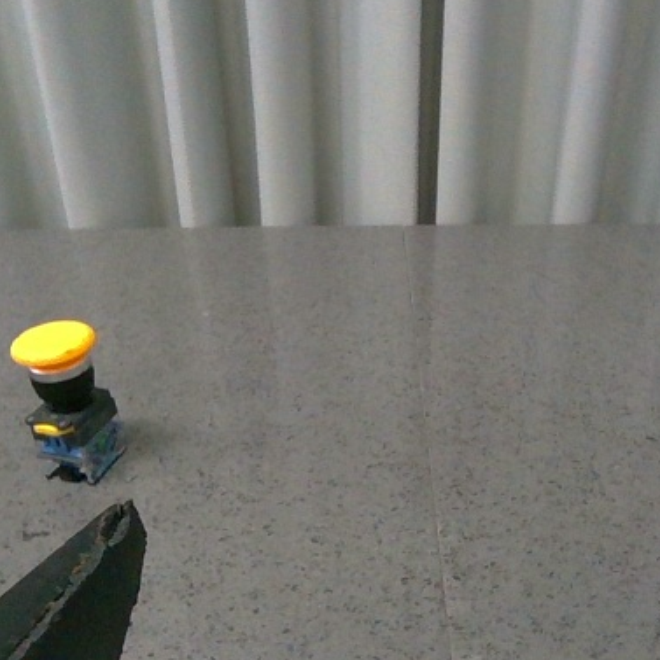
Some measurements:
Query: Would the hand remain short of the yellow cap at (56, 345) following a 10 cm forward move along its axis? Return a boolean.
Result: true
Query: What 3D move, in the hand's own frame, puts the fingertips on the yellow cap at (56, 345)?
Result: left by 14.5 cm / down by 8.7 cm / forward by 21.1 cm
